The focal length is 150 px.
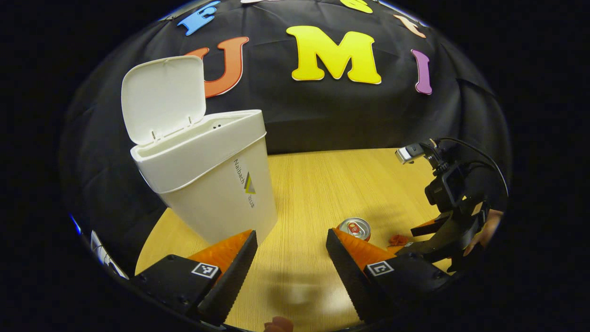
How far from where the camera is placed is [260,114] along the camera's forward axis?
0.687 ft

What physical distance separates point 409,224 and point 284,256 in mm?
326

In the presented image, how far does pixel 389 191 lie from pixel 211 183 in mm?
467

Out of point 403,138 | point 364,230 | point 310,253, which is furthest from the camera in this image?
point 403,138

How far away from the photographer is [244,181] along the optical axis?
21.3 centimetres

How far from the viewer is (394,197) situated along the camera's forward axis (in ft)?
1.232

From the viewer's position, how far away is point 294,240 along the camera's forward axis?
0.300 meters

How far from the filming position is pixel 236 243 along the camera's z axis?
0.350 ft

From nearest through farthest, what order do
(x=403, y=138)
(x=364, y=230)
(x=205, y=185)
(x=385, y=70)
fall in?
1. (x=205, y=185)
2. (x=364, y=230)
3. (x=385, y=70)
4. (x=403, y=138)

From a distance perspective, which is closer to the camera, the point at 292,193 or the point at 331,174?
the point at 292,193

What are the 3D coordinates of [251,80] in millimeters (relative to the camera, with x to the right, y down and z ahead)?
(-154, -348, 444)

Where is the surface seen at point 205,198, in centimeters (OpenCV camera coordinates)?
(-10.5, 4.3, 15.3)

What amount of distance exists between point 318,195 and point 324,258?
0.688 feet

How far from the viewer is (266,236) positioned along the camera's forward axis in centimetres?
31.1

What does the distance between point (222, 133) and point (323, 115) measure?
46.2 cm

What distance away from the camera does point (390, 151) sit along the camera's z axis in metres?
0.617

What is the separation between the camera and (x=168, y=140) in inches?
8.06

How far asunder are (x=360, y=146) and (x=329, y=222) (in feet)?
1.452

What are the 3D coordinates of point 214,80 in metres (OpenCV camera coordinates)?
(-0.298, -0.367, 0.425)

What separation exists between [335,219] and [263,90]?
51.7cm

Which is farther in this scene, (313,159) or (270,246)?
(313,159)

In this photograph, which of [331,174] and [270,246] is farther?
[331,174]

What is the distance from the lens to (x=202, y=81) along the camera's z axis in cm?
25.3
